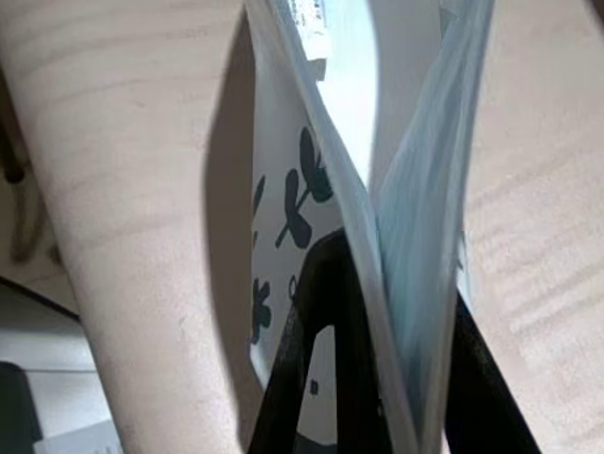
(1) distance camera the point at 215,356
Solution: 27.1 cm
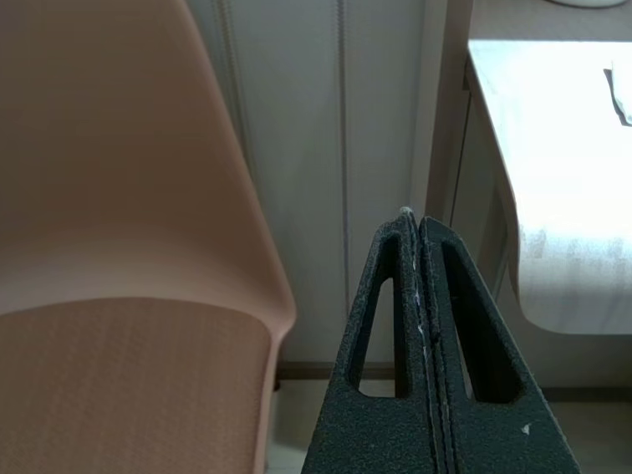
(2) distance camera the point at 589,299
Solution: 24.7 cm
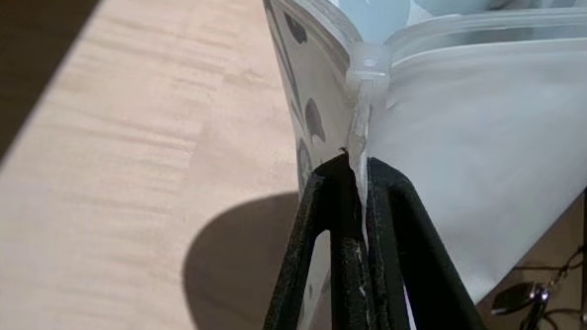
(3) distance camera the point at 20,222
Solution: 28.4 cm
